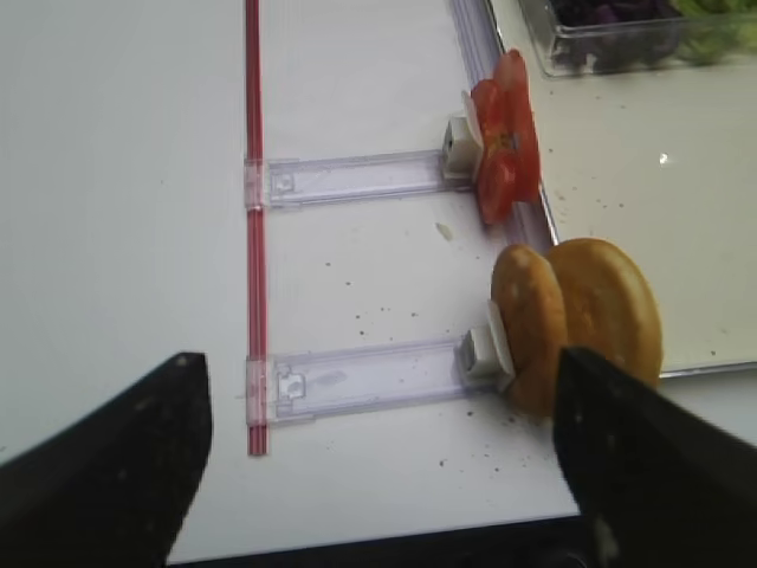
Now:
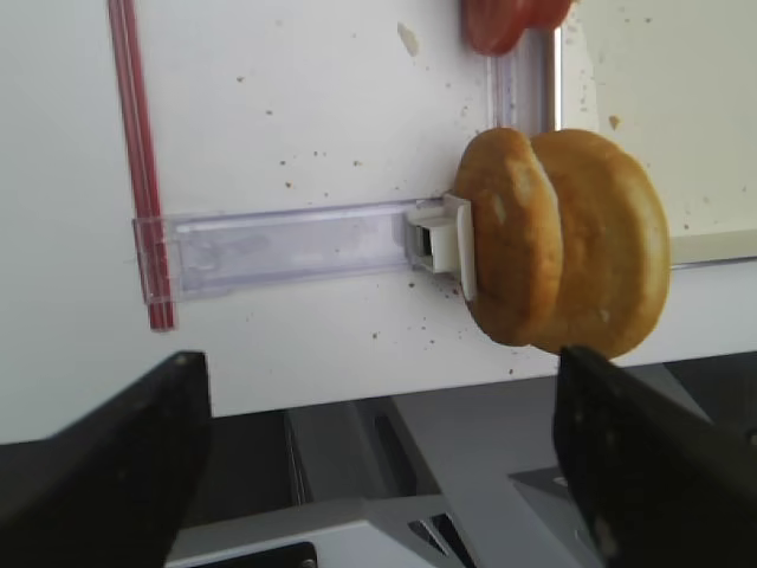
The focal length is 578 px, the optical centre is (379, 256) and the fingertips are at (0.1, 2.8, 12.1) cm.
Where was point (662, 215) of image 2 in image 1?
[633, 264]
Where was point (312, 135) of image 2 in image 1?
[379, 297]
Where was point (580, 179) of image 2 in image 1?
[573, 267]
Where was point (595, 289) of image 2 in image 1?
[607, 343]
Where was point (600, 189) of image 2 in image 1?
[587, 265]
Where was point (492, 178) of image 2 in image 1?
[507, 275]
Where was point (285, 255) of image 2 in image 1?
[360, 385]
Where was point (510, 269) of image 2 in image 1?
[528, 326]
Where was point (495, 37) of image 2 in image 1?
[495, 206]
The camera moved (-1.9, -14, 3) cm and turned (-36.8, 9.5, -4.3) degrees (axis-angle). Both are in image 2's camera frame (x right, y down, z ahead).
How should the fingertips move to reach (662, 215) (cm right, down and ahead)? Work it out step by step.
Same point in image 1: (633, 264)
Lens distortion: small
Without the rotation = (633, 264) rotated by (36.8, -9.5, 4.3) degrees = (578, -129)
Shift in y = -129 − 215 = -344 px
Pixels from centre = -129 − 256 = -385 px
Depth = (focal length × move down − pixels from centre × move ahead) / shift = (578 × (-14) − (-385) × 3) / (-344) = (-8092 − (-1155)) / (-344) = -6937 / (-344) = 20.2 cm
Right of the camera = (x − centre x) × depth / focal length = (662 − 379) × 20.2 / 578 = 9.9 cm
Down from the camera = (y − centre y) × depth / focal length = (215 − 256) × 20.2 / 578 = -1.4 cm
Offset = (right, down, depth) − fingertips = (9.9, -1.4, 20.2) − (0.1, 2.8, 12.1) = (9.8, -4.2, 8.1) cm
Is that point where the fingertips would close? no
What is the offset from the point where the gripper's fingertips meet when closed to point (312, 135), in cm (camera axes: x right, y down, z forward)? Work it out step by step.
Same point in image 1: (379, 297)
Lens distortion: small
Without the rotation = (379, 297) rotated by (36.8, -9.5, 4.3) degrees = (282, -124)
Shift in y = -124 − 135 = -259 px
Pixels from centre = -124 − 256 = -380 px
Depth = (focal length × move down − pixels from centre × move ahead) / shift = (578 × (-14) − (-380) × 3) / (-259) = (-8092 − (-1140)) / (-259) = -6952 / (-259) = 26.8 cm
Right of the camera = (x − centre x) × depth / focal length = (312 − 379) × 26.8 / 578 = -3.1 cm
Down from the camera = (y − centre y) × depth / focal length = (135 − 256) × 26.8 / 578 = -5.6 cm
Offset = (right, down, depth) − fingertips = (-3.1, -5.6, 26.8) − (0.1, 2.8, 12.1) = (-3.2, -8.4, 14.7) cm
Is that point where the fingertips would close? no
